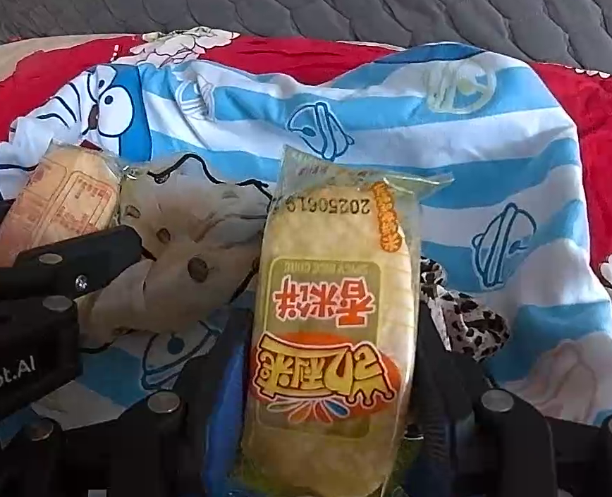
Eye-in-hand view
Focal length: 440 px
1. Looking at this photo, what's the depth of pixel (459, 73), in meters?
I'd say 0.187 m.
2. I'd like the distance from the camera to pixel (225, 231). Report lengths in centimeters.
17.2 cm from the camera.
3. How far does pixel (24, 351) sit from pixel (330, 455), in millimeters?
Estimated: 69 mm.
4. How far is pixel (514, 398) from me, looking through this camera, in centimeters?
Somewhere near 7.8 cm.
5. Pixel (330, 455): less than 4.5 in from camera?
yes
